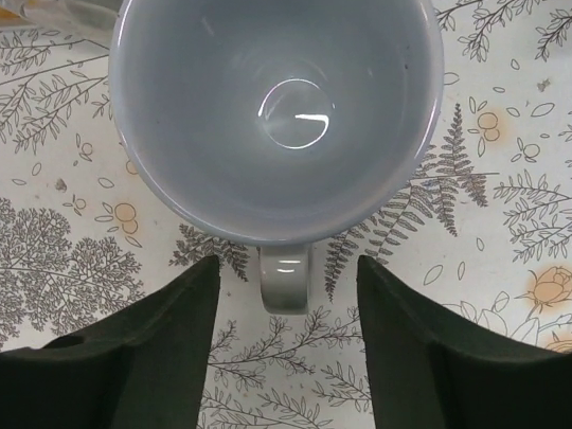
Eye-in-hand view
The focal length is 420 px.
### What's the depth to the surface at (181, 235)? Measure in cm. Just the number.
21

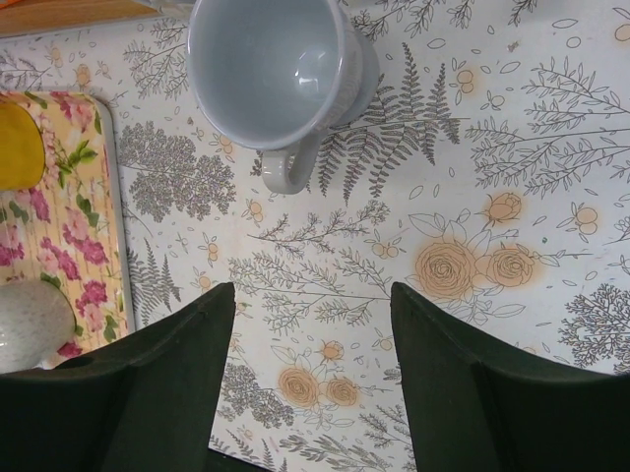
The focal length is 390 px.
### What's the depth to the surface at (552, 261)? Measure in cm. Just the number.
24

